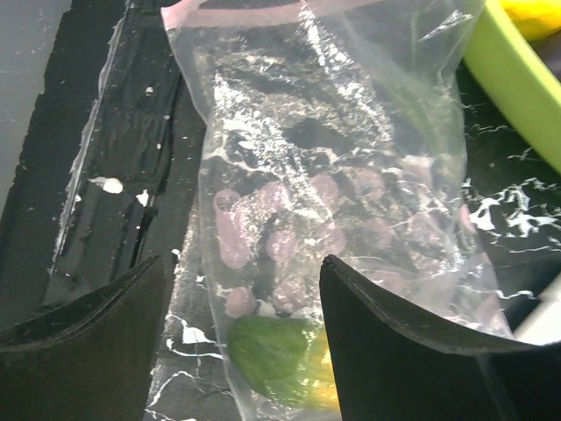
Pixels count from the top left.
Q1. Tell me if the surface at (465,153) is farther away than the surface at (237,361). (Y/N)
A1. Y

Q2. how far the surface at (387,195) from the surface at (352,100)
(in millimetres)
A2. about 88 mm

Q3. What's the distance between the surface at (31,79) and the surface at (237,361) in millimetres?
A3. about 299 mm

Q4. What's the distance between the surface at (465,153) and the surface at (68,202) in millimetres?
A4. about 341 mm

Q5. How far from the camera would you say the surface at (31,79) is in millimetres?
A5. about 318 mm

